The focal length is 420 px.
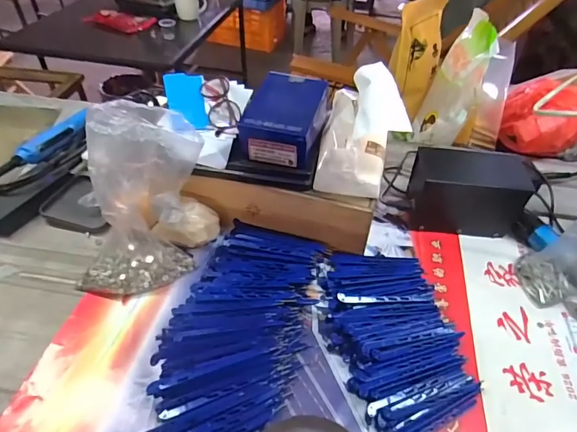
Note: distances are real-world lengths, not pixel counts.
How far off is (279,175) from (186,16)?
1378 mm

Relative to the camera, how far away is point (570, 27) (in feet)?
4.442

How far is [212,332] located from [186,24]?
1522 mm

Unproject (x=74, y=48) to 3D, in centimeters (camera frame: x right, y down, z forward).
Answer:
(-81.4, -64.0, 168.0)

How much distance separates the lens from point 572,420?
1.456 ft

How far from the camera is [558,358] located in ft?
1.646

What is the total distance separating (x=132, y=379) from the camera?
1.582 feet

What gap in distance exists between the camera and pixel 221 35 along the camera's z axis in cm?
250.6

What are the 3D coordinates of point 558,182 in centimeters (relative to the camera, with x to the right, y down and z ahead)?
(51.1, -6.4, 76.7)

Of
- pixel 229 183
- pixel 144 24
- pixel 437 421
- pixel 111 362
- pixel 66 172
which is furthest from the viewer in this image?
pixel 144 24

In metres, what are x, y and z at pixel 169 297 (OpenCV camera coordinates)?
(-0.153, 0.106, 0.562)

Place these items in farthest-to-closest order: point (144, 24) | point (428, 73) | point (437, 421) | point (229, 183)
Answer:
point (144, 24) > point (428, 73) > point (229, 183) > point (437, 421)

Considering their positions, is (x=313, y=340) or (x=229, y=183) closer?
(x=313, y=340)

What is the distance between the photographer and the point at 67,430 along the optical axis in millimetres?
440

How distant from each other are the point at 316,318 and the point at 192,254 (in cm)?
20.0

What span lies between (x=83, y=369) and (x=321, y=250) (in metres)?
0.322

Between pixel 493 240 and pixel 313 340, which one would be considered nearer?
pixel 313 340

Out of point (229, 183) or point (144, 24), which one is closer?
point (229, 183)

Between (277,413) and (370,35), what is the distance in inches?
64.15

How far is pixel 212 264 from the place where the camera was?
577 mm

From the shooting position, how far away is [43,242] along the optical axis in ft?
2.112

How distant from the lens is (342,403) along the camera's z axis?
1.514ft

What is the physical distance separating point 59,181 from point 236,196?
0.301 metres
